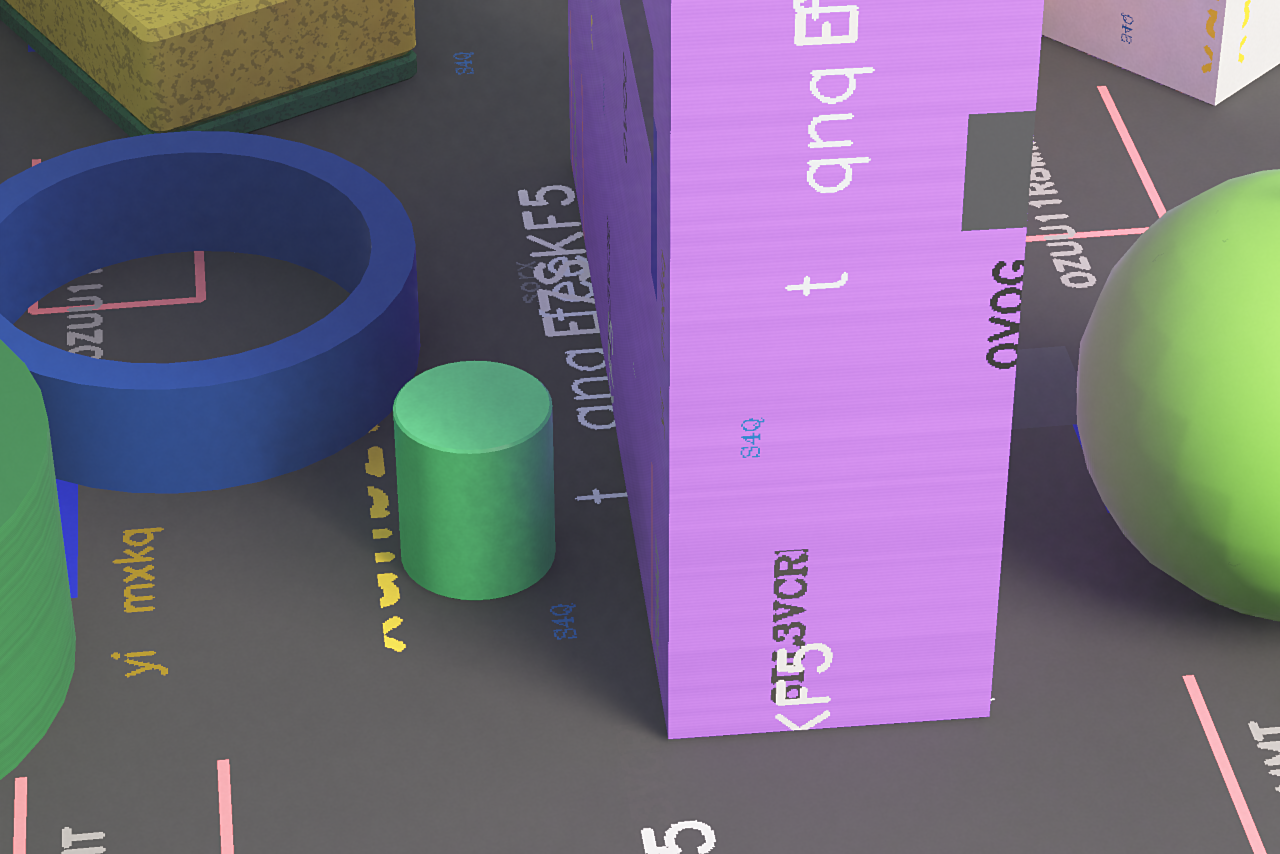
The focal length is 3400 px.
[request] Estimate the camera's range to the point at [1273, 63]. Reply in plain English.
[reply] About 77.0 centimetres.
[request] Which is closer: the point at [620, 161], the point at [890, 76]? Reply in plain English.
[reply] That would be the point at [890, 76].
[request] What depth would a depth sensor at the camera report for the cylinder at [475, 479]? Reply in plain English.
[reply] Its depth is about 59.9 centimetres.
